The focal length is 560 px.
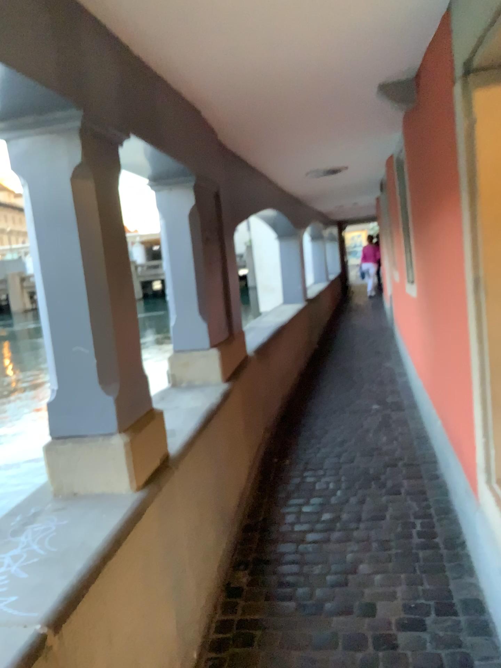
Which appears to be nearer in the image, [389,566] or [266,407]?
[389,566]

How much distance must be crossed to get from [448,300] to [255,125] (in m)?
1.57

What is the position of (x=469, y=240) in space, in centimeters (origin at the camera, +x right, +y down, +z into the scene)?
(73, -29, 187)

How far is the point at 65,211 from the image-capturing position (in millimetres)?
1660

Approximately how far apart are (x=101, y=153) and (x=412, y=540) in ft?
6.82

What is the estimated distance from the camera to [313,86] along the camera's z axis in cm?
259

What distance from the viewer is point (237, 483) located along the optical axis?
3020mm

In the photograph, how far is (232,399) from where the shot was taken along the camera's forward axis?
312 centimetres

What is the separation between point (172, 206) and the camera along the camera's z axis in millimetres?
2941

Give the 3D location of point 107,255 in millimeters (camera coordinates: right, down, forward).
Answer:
(-434, -216, 1712)

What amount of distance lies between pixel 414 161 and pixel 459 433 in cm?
133

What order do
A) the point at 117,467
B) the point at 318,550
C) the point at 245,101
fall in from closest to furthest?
the point at 117,467 < the point at 318,550 < the point at 245,101

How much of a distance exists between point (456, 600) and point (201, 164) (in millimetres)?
2331

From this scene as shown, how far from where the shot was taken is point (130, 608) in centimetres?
149

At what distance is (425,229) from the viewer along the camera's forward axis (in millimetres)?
2707

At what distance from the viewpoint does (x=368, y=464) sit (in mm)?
3471

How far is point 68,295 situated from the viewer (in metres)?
1.69

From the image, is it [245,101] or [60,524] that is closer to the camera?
[60,524]

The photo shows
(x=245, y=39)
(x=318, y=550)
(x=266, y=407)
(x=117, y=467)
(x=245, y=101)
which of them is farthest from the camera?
(x=266, y=407)

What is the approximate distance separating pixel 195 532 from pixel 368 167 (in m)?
3.57

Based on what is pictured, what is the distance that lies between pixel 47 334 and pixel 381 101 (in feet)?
6.87

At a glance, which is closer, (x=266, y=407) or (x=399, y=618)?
(x=399, y=618)

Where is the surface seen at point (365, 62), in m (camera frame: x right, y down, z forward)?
(0.49, -1.10, 2.35)
